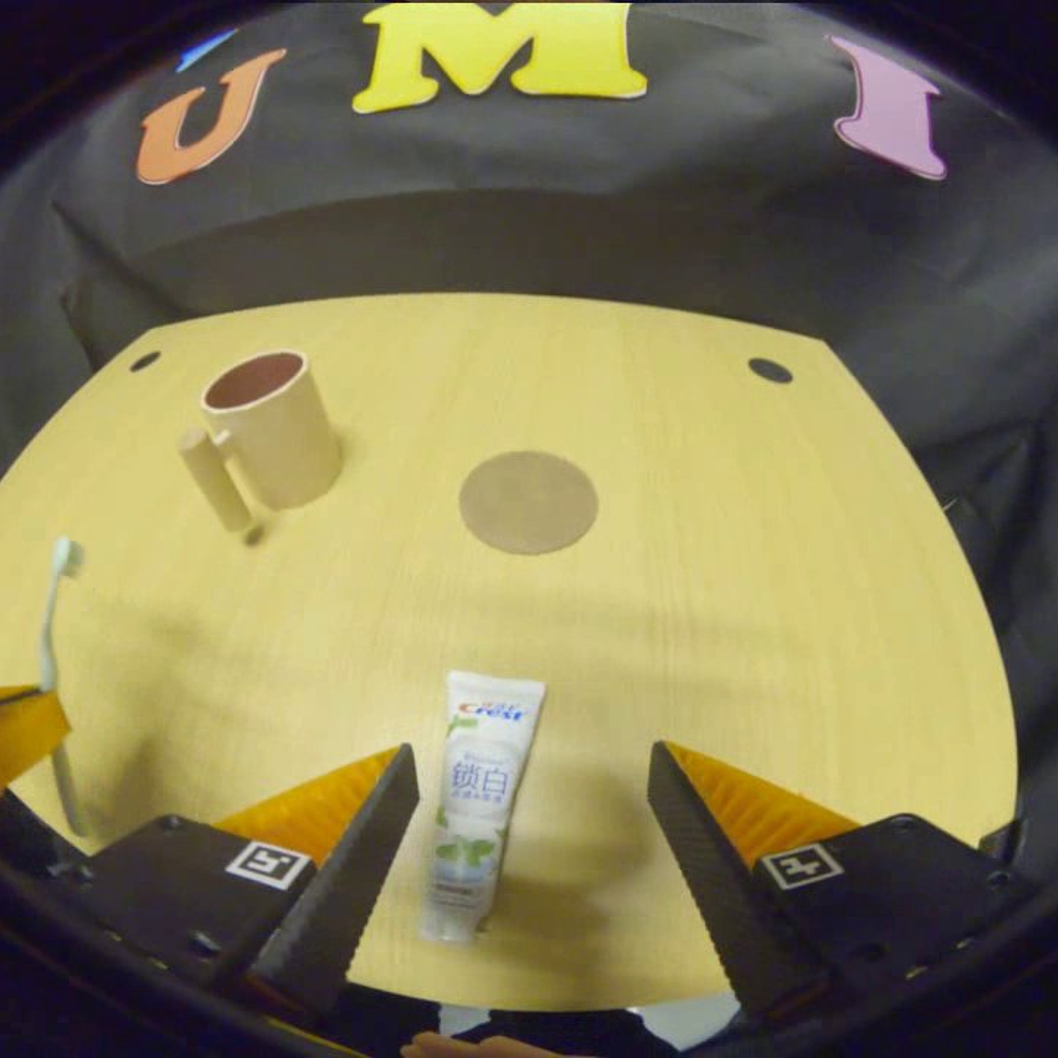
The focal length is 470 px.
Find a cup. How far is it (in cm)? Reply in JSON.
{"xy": [268, 431], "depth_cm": 24.3}
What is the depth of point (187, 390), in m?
0.424
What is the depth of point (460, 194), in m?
0.415
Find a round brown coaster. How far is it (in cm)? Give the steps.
Location: (528, 501)
Edges: (459, 503), (598, 503)
Apparent size = 598 - 459 = 139 px
Actual size: about 9.3 cm
Depth = focal length * actual size / apparent size = 470 * 9.3 / 139 = 31.4 cm
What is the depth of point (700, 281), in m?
0.491
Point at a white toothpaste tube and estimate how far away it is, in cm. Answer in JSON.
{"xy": [478, 801], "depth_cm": 16.8}
